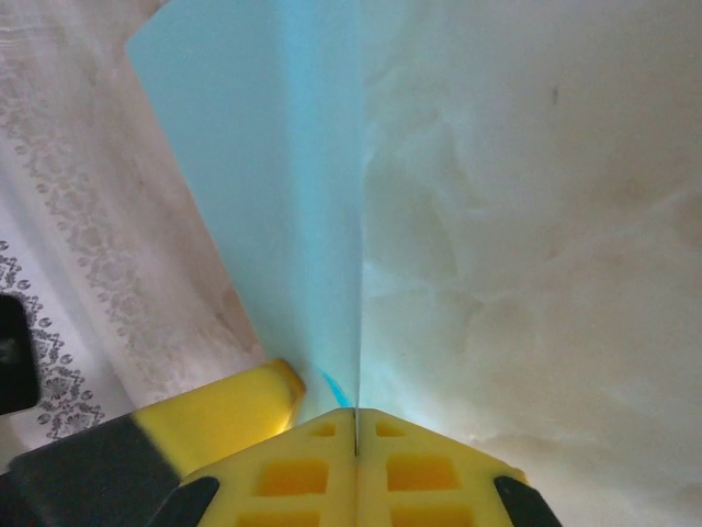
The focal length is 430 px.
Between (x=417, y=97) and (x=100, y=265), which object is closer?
(x=417, y=97)

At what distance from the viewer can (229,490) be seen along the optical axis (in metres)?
0.060

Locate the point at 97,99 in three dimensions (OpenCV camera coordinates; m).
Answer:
(-0.109, -0.072, 0.183)

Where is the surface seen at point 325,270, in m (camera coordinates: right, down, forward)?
(-0.007, 0.001, 0.111)

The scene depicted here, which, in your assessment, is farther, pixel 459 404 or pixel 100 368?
pixel 100 368

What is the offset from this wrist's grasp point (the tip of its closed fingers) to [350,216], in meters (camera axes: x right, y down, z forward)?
(-0.001, -0.047, 0.002)

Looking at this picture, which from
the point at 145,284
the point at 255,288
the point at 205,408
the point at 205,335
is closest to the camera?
the point at 205,408

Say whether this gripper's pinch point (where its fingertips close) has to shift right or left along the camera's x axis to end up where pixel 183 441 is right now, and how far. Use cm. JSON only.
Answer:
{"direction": "left", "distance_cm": 4.2}

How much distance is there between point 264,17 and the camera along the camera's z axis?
0.089 metres

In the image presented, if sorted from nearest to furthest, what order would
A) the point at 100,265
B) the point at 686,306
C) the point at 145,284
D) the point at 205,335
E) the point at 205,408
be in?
the point at 686,306, the point at 205,408, the point at 205,335, the point at 145,284, the point at 100,265

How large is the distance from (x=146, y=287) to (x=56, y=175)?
0.140 meters

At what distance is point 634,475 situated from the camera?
0.071 metres

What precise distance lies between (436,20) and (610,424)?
0.227ft

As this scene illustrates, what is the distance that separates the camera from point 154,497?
0.100 metres

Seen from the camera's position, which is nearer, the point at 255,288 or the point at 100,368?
the point at 255,288

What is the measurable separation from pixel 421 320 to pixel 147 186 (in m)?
0.143

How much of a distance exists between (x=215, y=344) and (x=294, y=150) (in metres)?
0.135

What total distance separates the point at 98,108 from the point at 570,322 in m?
0.203

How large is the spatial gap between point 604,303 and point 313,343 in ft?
0.284

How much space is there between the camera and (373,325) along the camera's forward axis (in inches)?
4.18

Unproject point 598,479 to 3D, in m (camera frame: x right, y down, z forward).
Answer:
(0.044, 0.038, 0.076)

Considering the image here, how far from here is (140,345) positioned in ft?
1.184

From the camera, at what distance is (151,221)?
0.651ft

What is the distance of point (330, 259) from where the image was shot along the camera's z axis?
0.108 meters

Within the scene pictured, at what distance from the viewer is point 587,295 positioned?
64 mm

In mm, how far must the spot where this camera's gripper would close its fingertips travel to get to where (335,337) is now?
32

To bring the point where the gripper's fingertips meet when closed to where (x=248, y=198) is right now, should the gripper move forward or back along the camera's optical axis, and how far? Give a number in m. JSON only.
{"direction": "forward", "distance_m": 0.032}
